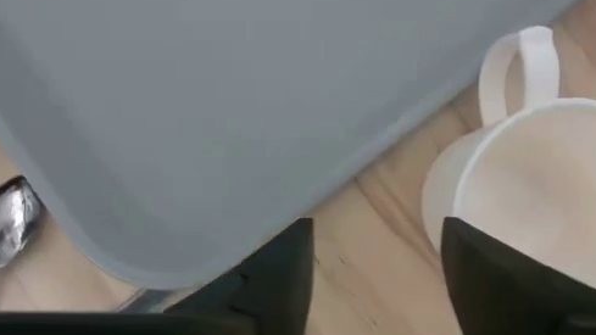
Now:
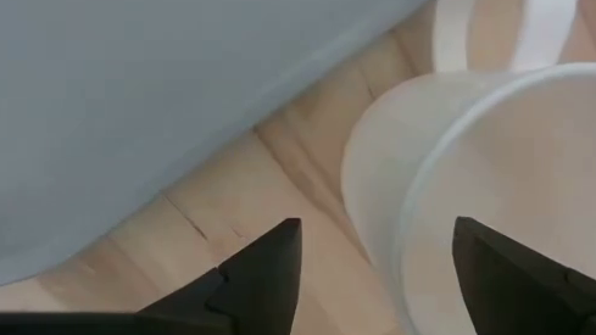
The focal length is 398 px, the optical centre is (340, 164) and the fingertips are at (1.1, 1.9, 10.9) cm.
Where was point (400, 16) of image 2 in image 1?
[454, 92]
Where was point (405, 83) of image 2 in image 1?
[461, 137]
